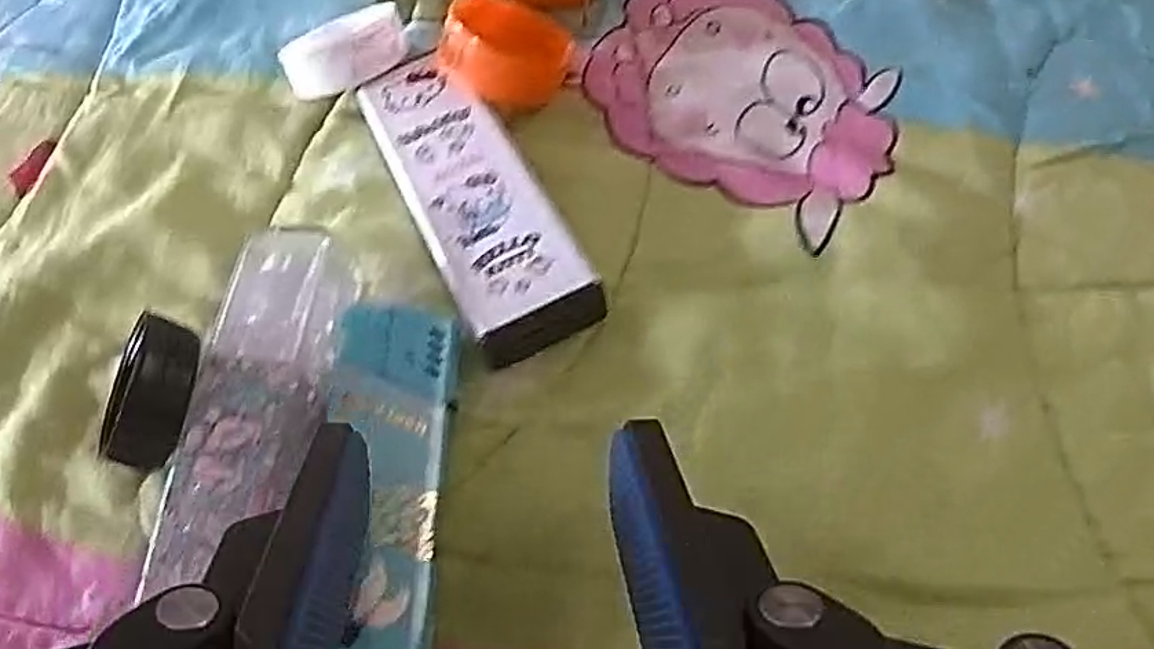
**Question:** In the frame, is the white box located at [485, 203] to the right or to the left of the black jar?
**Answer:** right

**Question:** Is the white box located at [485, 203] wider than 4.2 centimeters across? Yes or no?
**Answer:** no

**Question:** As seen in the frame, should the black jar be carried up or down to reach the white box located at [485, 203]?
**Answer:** up

